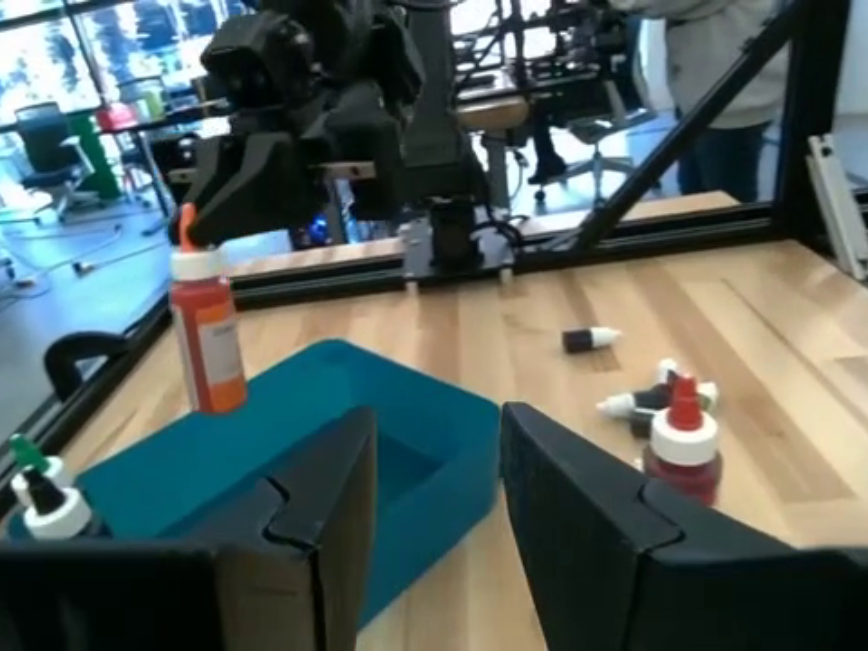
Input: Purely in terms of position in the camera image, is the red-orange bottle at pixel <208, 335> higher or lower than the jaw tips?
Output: higher
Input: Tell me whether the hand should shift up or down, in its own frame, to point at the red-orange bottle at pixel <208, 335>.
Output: down
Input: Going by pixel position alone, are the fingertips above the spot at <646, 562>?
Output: yes
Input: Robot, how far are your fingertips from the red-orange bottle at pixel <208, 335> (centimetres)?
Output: 24.5 centimetres
